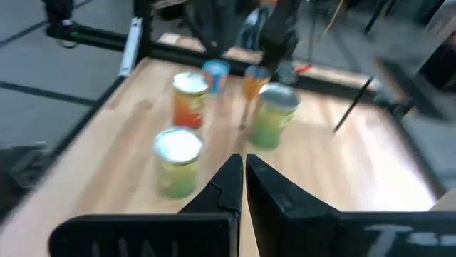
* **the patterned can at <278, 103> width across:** 5.7 centimetres.
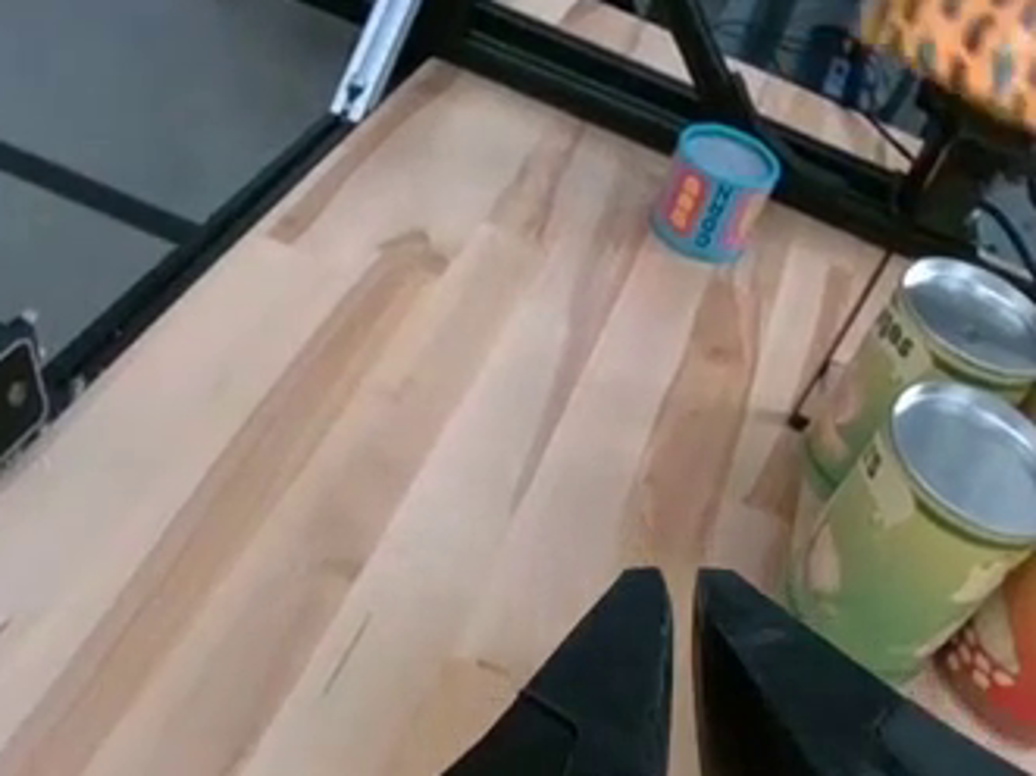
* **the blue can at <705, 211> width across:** 5.5 centimetres.
